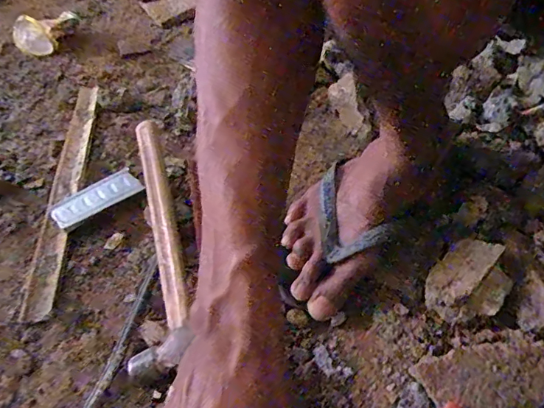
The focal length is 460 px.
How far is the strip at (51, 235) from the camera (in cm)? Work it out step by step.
Endpoints: (94, 86), (31, 322)
Real span ~ 29.1 cm
Span in the image = sqrt((94 - 31)**2 + (322 - 86)**2) = 244 px
Distance = focal length * real span / span in the image = 460 * 29.1 / 244 = 54.9 cm
